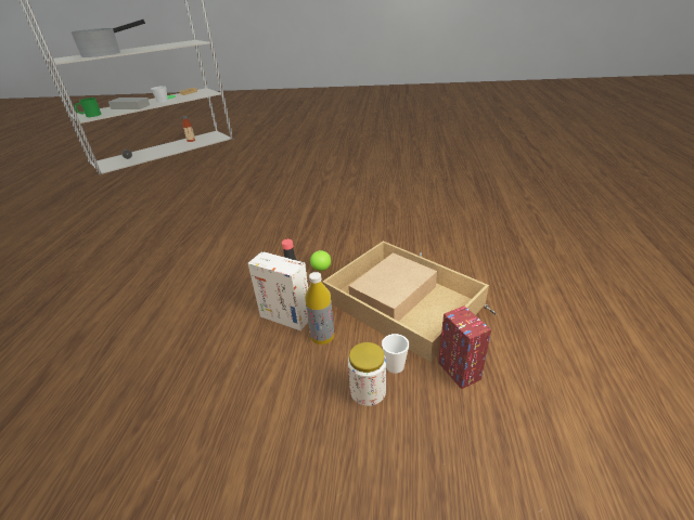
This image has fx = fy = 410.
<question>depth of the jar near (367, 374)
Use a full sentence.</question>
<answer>The z-distance from the camera to the jar near (367, 374) is 0.91 metres.</answer>
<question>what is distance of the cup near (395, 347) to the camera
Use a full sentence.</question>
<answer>The z-distance from the camera to the cup near (395, 347) is 1.06 metres.</answer>
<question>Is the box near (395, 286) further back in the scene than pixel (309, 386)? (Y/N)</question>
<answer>Y</answer>
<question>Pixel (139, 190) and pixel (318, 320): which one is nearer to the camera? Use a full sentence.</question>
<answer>Weighing pixel (139, 190) against pixel (318, 320) for camera distance, the nearer is pixel (318, 320).</answer>
